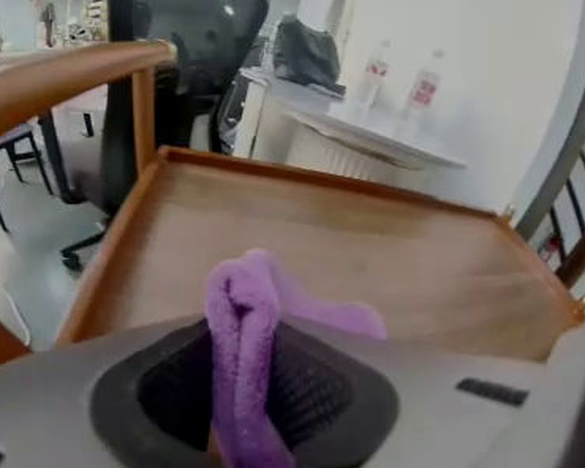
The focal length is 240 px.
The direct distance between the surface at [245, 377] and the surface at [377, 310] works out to 14 cm.
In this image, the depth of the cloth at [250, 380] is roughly 10 cm.
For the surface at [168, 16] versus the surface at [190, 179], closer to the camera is the surface at [190, 179].
